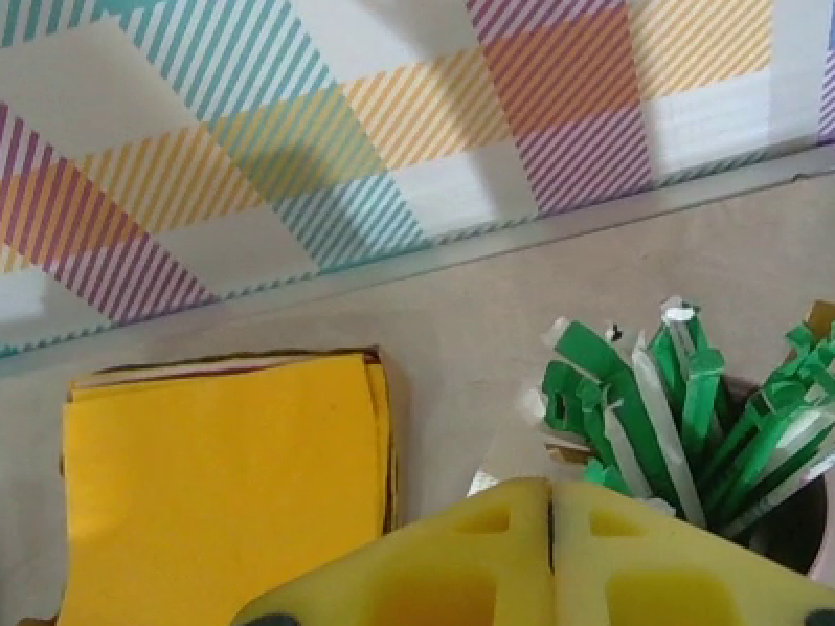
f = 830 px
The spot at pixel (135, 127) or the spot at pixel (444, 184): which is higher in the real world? spot at pixel (135, 127)
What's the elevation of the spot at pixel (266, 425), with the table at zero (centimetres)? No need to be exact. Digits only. 5
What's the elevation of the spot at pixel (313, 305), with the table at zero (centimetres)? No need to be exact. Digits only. 0
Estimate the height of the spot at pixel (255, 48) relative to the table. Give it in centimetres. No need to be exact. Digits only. 21
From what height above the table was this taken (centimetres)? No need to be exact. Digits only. 51
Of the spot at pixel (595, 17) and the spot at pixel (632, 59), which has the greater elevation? spot at pixel (595, 17)
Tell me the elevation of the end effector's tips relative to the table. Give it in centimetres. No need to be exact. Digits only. 41
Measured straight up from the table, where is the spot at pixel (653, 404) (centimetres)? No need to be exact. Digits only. 21
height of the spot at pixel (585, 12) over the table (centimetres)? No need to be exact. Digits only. 17
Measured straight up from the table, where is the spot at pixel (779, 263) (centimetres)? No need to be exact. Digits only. 0
